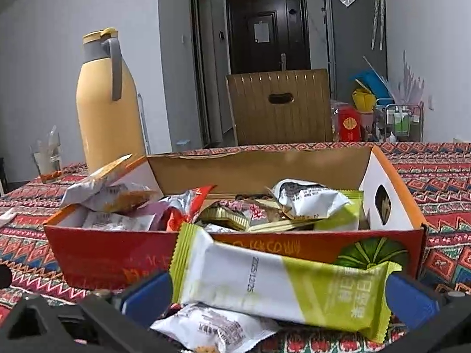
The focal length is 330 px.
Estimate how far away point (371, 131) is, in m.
2.066
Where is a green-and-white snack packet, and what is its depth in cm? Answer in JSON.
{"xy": [209, 272], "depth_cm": 20.3}
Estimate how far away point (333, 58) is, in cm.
280.4
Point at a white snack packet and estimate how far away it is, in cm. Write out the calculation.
Location: (302, 199)
Opposite edges: (273, 195), (343, 206)
Apparent size = sqrt((343 - 273)^2 + (206 - 195)^2) = 71 px
Real size: about 6.1 cm
Distance from the camera = focal length * real size / apparent size = 330 * 6.1 / 71 = 28.4 cm
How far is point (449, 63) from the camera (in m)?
1.389
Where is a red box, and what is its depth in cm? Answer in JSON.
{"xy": [92, 258], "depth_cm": 24.5}
